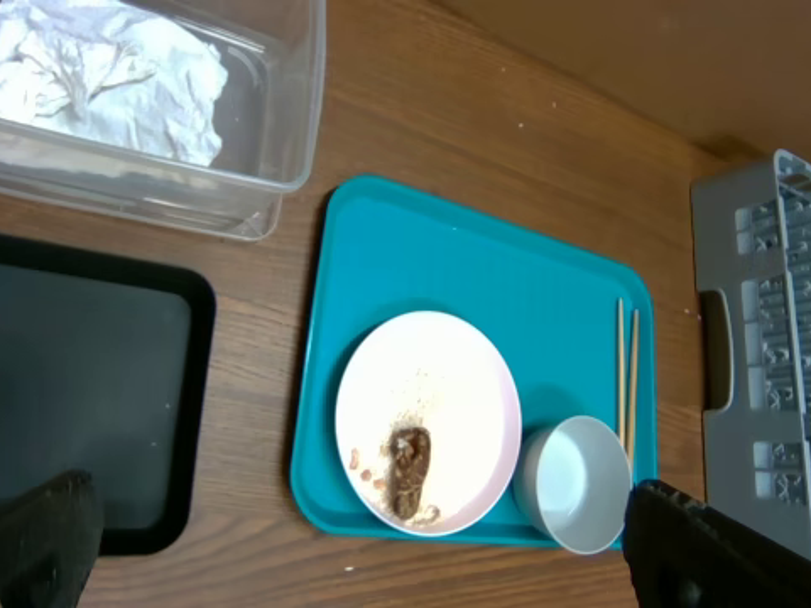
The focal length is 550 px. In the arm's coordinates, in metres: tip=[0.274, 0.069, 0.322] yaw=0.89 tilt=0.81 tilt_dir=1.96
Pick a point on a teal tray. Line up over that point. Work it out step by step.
Teal tray: pixel (418, 254)
Where the gripper would land: (152, 449)
Gap right in the picture ≈ 0.220 m
Gap up in the picture ≈ 0.176 m
Picture right, in the arm's axes = (cos(yaw), sin(yaw)) = (cos(0.89), sin(0.89)) = (0.629, 0.777)
Picture up, in the arm's axes = (-sin(yaw), cos(yaw)) = (-0.777, 0.629)
Move = gap right * picture right + gap up * picture up = 0.220 * (0.629, 0.777) + 0.176 * (-0.777, 0.629) = (0.002, 0.282) m
New position = tip + move = (0.274, 0.069) + (0.002, 0.282) = (0.276, 0.351) m
Distance to move = sqrt(0.002^2 + 0.282^2) = 0.282 m
Already lined up (within 0.02 m)? 0.282 >= 0.02, so no
